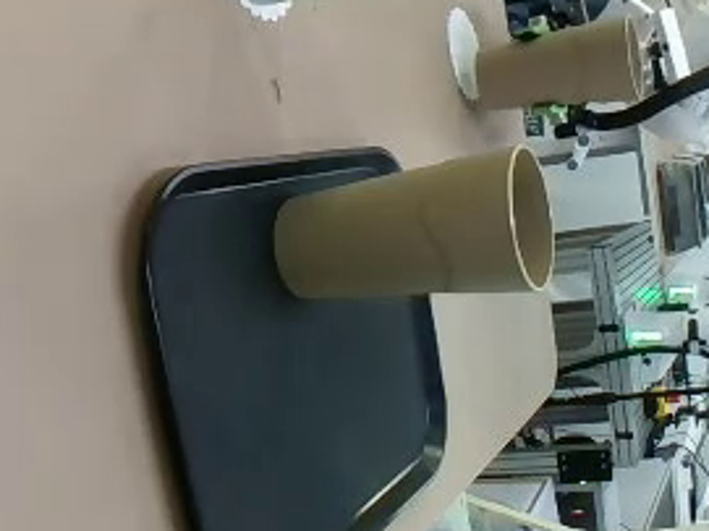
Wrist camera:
width of the brown cup near column 459, row 226 in scene (inches): 2.8
range the brown cup near column 459, row 226 to the black tray near column 302, row 406 (inches): 6.4
the brown cup near column 459, row 226 span (inches): 6.6
